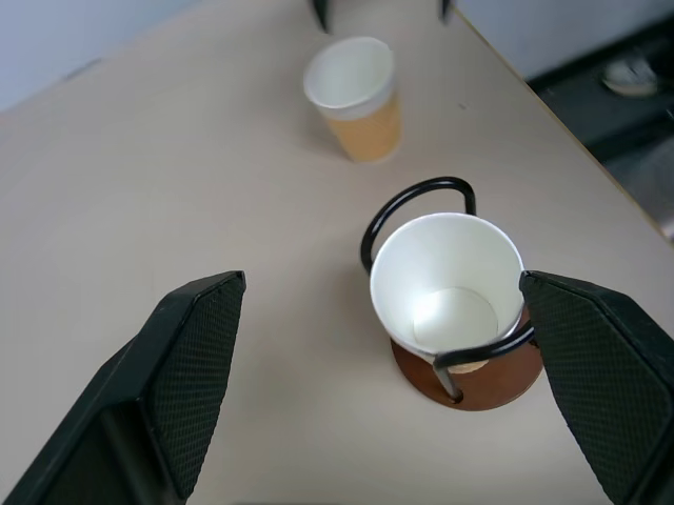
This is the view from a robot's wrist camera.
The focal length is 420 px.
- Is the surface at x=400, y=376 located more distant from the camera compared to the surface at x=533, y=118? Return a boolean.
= False
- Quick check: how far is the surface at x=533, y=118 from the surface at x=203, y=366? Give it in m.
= 0.361
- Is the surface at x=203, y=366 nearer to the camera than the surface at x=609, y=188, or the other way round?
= surface at x=203, y=366
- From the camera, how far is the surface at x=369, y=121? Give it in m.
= 0.324
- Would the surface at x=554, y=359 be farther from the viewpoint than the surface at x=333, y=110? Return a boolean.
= False
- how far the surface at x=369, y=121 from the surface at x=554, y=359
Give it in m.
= 0.268
